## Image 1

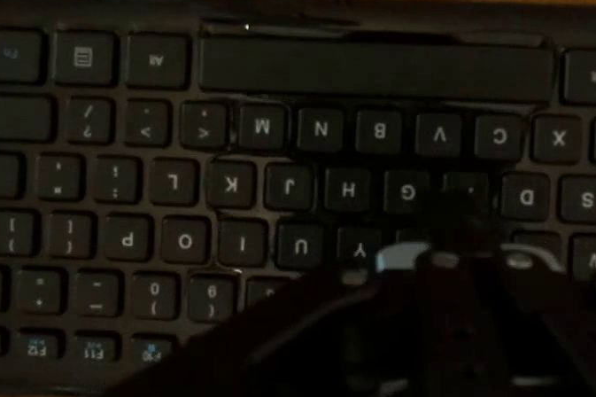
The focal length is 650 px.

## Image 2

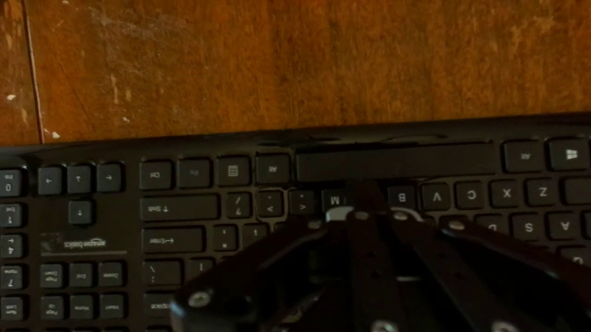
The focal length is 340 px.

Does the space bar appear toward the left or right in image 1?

right

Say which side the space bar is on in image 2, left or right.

right

